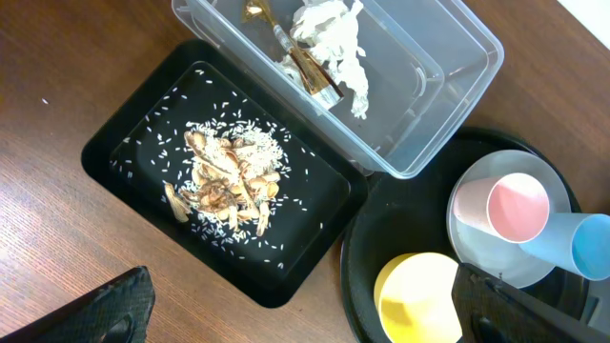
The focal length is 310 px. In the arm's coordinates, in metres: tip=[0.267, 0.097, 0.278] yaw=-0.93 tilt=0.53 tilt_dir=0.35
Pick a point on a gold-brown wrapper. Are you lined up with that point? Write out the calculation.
Gold-brown wrapper: pixel (307, 70)
Going straight down, the gripper lands at: (266, 211)
Offset right in the image ≈ 0.042 m
Offset up in the image ≈ 0.160 m
Image right, in the arm's axes = (cos(yaw), sin(yaw)) = (cos(-0.93), sin(-0.93)) = (0.598, -0.802)
Image up, in the arm's axes = (-sin(yaw), cos(yaw)) = (0.802, 0.598)
Move = offset right · image right + offset up · image up = 0.042 · (0.598, -0.802) + 0.160 · (0.802, 0.598) = (0.153, 0.062) m
Target = tip + move = (0.267, 0.097) + (0.153, 0.062) = (0.420, 0.159) m
Distance to move = √(0.153² + 0.062²) = 0.165 m
Lined up (within 0.02 m)? 0.165 ≥ 0.02, so no
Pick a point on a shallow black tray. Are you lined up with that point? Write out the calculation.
Shallow black tray: pixel (114, 152)
Going straight down, the gripper lands at: (266, 211)
Offset right in the image ≈ -0.172 m
Offset up in the image ≈ 0.066 m
Image right, in the arm's axes = (cos(yaw), sin(yaw)) = (cos(-0.93), sin(-0.93)) = (0.598, -0.802)
Image up, in the arm's axes = (-sin(yaw), cos(yaw)) = (0.802, 0.598)
Move = offset right · image right + offset up · image up = -0.172 · (0.598, -0.802) + 0.066 · (0.802, 0.598) = (-0.050, 0.177) m
Target = tip + move = (0.267, 0.097) + (-0.050, 0.177) = (0.217, 0.274) m
Distance to move = √((-0.050)² + 0.177²) = 0.184 m
Lined up (within 0.02 m)? 0.184 ≥ 0.02, so no
